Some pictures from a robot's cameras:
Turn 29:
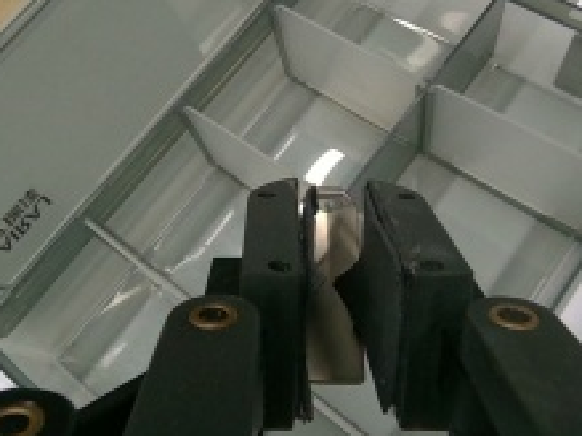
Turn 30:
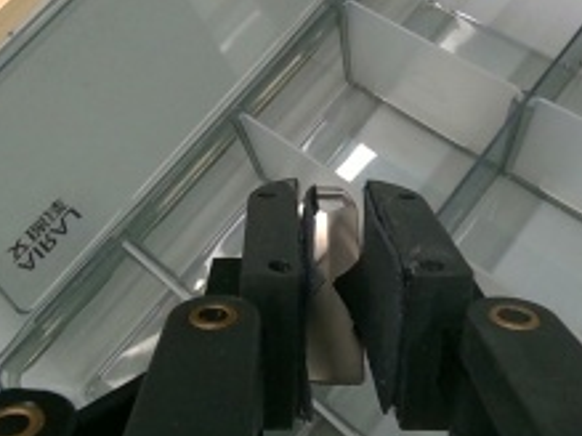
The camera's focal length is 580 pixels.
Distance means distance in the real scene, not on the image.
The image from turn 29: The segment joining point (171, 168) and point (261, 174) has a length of 4.7 cm.
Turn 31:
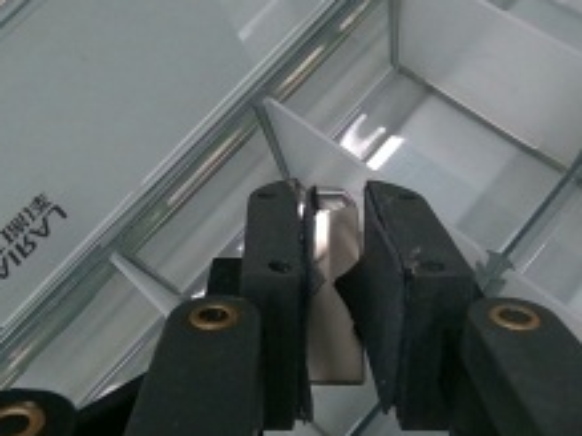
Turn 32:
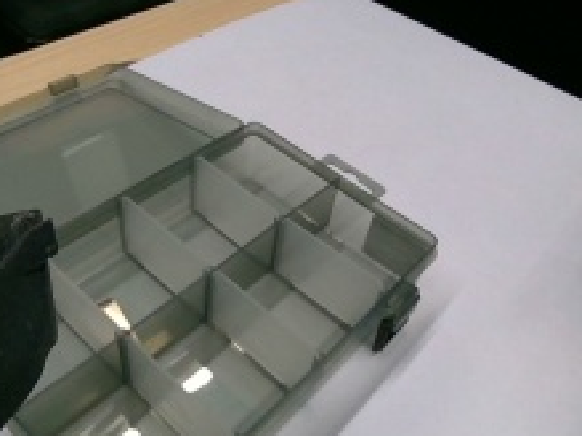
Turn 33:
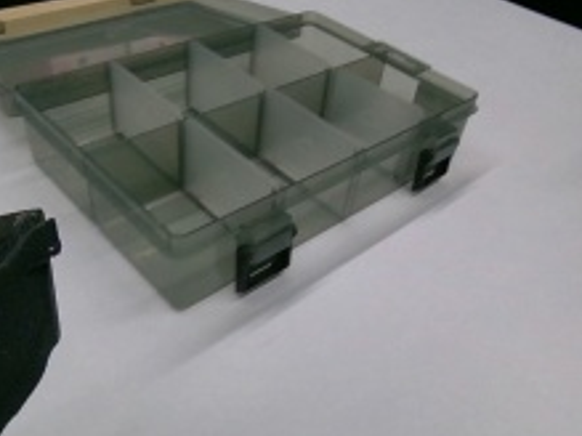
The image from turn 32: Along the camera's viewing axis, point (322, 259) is 27.8 cm out.
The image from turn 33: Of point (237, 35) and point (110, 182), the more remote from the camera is point (237, 35).
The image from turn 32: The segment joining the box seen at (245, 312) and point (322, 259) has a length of 4.9 cm.
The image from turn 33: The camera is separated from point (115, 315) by 21.9 cm.
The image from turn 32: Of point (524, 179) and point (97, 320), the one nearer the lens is point (97, 320).
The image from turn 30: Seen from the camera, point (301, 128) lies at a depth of 20.5 cm.
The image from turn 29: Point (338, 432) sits 18.1 cm from the camera.
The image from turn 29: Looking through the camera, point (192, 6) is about 25.3 cm away.
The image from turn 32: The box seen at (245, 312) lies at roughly 25.2 cm from the camera.
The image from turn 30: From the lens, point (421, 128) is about 19.9 cm away.
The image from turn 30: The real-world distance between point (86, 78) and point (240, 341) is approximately 18.7 cm.
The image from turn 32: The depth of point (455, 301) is 31.6 cm.
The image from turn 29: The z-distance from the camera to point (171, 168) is 22.3 cm.
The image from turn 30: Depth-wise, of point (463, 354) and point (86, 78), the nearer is point (463, 354).
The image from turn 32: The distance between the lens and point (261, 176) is 35.2 cm.
